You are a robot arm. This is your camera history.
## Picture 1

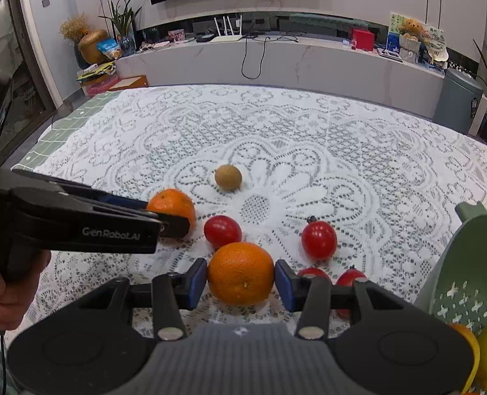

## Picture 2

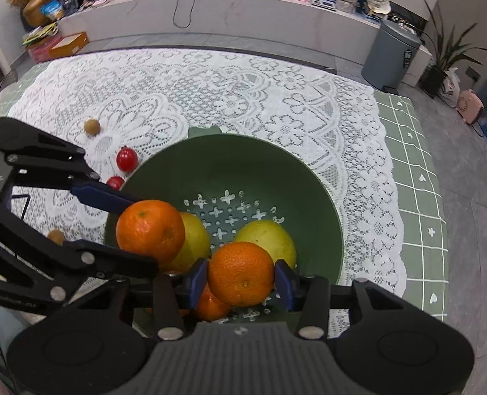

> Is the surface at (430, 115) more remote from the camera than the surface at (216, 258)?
yes
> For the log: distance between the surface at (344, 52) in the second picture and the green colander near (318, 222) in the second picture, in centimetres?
148.3 centimetres
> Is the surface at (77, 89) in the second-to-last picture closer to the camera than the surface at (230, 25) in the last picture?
no
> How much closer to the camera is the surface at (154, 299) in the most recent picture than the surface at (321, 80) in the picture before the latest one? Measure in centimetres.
120.5 centimetres
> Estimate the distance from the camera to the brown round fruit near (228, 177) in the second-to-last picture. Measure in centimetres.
24.3 centimetres
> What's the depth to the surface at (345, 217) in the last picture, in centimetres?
28.2 centimetres
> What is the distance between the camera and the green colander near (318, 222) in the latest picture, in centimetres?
21.1 centimetres
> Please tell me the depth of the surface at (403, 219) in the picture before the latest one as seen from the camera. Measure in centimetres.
20.8 centimetres
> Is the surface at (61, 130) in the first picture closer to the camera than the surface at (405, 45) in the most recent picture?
yes
